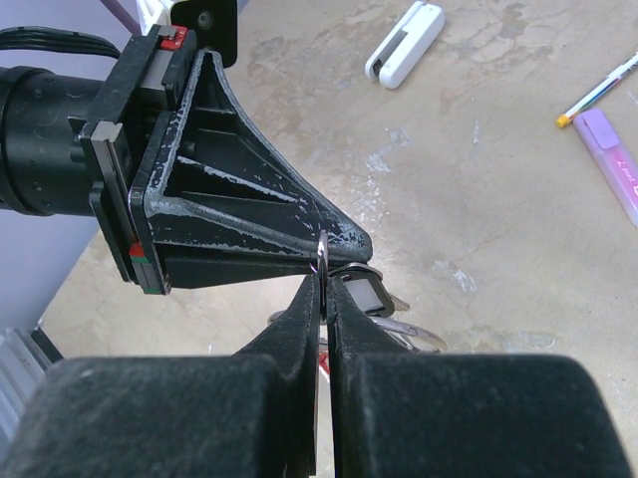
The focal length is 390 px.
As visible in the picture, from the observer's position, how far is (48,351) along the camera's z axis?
0.549 metres

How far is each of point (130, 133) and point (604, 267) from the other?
0.360 meters

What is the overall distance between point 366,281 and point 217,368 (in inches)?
4.94

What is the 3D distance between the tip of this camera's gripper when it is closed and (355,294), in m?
0.018

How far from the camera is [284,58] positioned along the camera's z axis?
0.540 meters

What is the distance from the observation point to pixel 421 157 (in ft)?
1.364

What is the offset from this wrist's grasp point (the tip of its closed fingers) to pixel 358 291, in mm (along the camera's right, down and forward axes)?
(14, 3, 10)

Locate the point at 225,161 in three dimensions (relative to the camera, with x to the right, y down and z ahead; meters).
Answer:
(-0.041, -0.034, 0.159)

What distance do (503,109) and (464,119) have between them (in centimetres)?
3.9

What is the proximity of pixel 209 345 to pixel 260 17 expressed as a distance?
1.572 ft

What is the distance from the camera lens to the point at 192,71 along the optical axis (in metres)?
0.166

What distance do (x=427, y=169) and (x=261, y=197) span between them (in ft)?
0.970

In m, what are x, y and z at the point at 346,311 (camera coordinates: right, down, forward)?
(0.006, 0.018, 0.106)

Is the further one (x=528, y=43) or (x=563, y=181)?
(x=528, y=43)

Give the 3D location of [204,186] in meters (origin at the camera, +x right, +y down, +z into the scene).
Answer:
(-0.045, -0.021, 0.145)

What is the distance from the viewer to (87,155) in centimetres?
11.5

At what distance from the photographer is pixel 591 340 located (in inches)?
12.25

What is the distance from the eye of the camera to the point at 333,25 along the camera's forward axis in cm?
52.3

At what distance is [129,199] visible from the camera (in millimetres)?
122

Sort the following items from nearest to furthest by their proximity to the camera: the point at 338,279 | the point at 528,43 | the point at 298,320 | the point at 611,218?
the point at 298,320 → the point at 338,279 → the point at 611,218 → the point at 528,43

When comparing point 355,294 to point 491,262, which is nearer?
point 355,294

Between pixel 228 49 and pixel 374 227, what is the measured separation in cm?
23.7

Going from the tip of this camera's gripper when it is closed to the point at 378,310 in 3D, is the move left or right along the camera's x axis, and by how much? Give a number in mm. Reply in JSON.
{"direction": "right", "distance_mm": 24}

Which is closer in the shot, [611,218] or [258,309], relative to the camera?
[611,218]

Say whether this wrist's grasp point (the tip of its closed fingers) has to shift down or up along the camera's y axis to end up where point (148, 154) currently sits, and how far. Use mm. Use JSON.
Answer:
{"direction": "up", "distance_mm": 46}

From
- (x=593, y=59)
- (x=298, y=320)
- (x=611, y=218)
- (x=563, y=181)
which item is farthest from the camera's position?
(x=593, y=59)

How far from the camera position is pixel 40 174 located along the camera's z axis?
14.2cm
